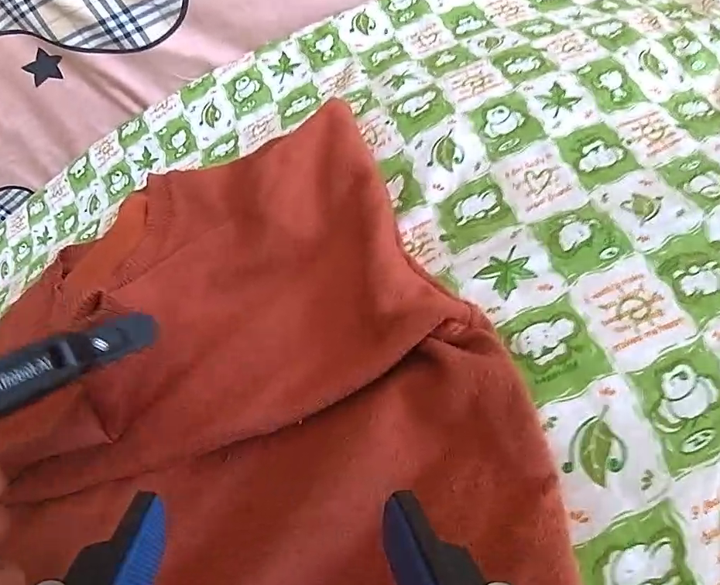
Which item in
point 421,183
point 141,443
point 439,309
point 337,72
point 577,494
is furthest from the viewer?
point 337,72

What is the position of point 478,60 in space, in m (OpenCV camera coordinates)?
(0.090, -0.167, 0.307)

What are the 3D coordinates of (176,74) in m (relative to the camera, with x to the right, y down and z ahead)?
(-0.169, -0.225, 0.416)

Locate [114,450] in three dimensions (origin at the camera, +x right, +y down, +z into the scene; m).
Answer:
(-0.143, 0.090, 0.241)

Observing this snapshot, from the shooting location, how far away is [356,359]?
0.682ft

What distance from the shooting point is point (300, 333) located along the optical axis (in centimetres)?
24.1

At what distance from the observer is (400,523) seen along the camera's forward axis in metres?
0.096

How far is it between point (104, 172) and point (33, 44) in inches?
6.59

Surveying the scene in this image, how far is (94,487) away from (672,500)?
28.5 centimetres

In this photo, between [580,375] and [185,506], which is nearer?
[580,375]

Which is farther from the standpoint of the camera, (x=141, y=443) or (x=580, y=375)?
(x=141, y=443)

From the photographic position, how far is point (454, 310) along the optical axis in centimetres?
19.3

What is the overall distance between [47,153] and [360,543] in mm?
527

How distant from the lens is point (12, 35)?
33.6 cm

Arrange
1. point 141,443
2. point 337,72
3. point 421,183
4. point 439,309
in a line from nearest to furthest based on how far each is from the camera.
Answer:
point 439,309, point 141,443, point 421,183, point 337,72

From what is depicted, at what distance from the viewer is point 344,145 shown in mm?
290

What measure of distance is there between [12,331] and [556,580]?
0.464 metres

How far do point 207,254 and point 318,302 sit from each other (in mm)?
113

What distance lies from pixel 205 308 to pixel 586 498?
0.240 m

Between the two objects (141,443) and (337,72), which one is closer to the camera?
(141,443)

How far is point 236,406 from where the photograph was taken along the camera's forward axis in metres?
0.225

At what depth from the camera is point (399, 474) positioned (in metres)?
0.165

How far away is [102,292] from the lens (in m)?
0.323
